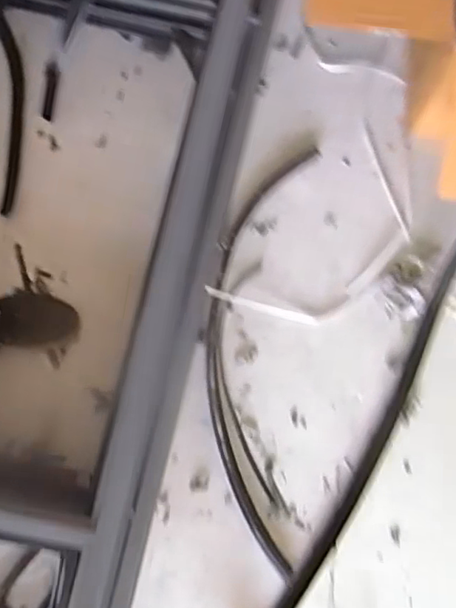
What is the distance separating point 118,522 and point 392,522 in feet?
1.563

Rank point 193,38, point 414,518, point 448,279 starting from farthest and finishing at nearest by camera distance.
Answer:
point 193,38, point 448,279, point 414,518

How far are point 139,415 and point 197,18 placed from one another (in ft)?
2.485

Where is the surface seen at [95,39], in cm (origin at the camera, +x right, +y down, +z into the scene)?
(-26.8, -53.5, 120.4)

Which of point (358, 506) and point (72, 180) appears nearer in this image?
point (358, 506)

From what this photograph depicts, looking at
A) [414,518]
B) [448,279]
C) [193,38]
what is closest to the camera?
[414,518]

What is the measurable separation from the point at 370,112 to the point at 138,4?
52.3cm

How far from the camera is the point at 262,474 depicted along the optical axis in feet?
3.254

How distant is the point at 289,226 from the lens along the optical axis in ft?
3.806

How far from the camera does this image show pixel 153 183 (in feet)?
3.829

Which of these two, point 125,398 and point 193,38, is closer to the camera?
point 125,398

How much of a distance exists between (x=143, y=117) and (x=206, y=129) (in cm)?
13.3

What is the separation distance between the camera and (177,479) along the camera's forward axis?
3.229ft

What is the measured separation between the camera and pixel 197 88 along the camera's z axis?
1163 millimetres

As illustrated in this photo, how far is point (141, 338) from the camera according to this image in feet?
3.436

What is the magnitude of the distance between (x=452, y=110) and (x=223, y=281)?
512 millimetres

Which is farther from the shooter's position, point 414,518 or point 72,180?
point 72,180

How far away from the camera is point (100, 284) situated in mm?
1096

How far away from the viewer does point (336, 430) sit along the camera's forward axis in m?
1.012

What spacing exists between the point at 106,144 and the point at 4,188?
0.698ft

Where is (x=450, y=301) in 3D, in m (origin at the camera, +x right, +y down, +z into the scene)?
(0.424, -0.005, 1.074)

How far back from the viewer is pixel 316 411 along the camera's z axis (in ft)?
3.349

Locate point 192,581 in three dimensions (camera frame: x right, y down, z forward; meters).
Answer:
(-0.061, 0.477, 0.942)
